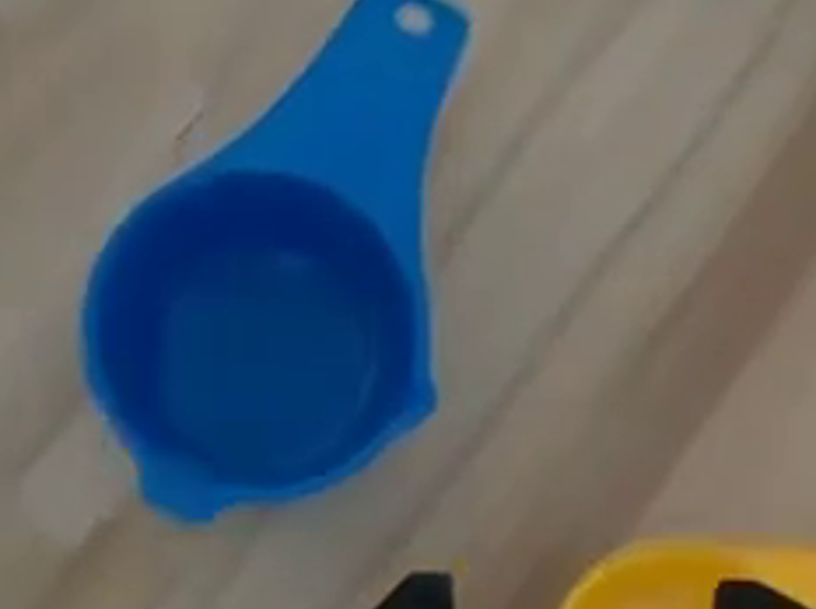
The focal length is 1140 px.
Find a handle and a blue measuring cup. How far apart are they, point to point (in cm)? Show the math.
Handle: pixel (341, 134), depth: about 27.3 cm
Blue measuring cup: pixel (257, 309), depth: about 31.0 cm
Difference across the image: about 4.7 cm
Depth difference = 31.0 - 27.3 = 3.7 cm
Total distance = sqrt(difference across the image^2 + depth difference^2) = sqrt(4.7^2 + 3.7^2) = 6.0 cm
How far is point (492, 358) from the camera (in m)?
0.320
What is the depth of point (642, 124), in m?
0.331
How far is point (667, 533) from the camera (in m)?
0.323
